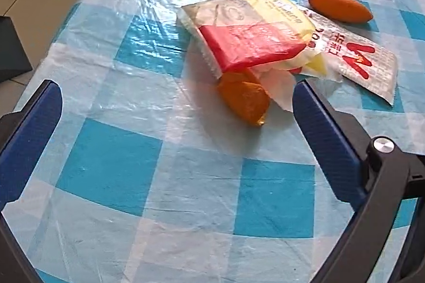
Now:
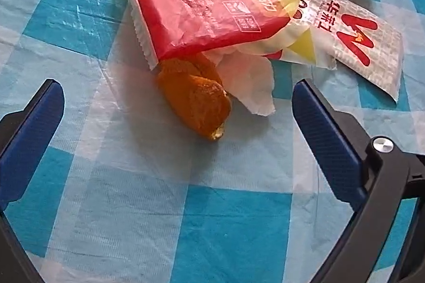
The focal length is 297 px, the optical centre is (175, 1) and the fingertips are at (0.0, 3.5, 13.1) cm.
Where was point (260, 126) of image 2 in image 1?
[289, 119]
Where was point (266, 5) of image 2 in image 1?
[290, 36]
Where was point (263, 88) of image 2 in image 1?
[289, 93]
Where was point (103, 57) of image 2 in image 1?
[177, 75]
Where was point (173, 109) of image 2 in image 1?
[230, 107]
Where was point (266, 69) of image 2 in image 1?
[291, 80]
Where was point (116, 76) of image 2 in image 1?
[188, 88]
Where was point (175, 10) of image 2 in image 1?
[229, 41]
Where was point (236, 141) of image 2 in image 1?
[274, 129]
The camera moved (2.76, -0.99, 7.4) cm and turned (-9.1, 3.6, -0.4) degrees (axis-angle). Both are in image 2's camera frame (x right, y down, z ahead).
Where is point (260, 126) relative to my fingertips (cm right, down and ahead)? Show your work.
Match in image 1: (289, 119)
Lens distortion: too large to triangulate
Estimated depth ≈ 14.7 cm
Right of the camera ≈ 4.6 cm
Down from the camera ≈ 6.9 cm
From the fingertips = (right, down, depth) − fingertips = (4.6, 6.9, 14.7) − (0.0, 3.5, 13.1) = (4.6, 3.4, 1.6) cm
Would closing now pinch that exact spot? no
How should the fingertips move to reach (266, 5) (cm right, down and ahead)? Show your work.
Match in image 1: (290, 36)
Lens distortion: too large to triangulate
Estimated depth ≈ 16.2 cm
Right of the camera = (x − centre x) × depth ÷ focal length = (266 − 175) × 16.2 ÷ 297 = 5.0 cm
Down from the camera = (y − centre y) × depth ÷ focal length = (5 − 1) × 16.2 ÷ 297 = 0.2 cm
From the fingertips = (right, down, depth) − fingertips = (5.0, 0.2, 16.2) − (0.0, 3.5, 13.1) = (5.0, -3.3, 3.1) cm
Would closing now pinch that exact spot? no
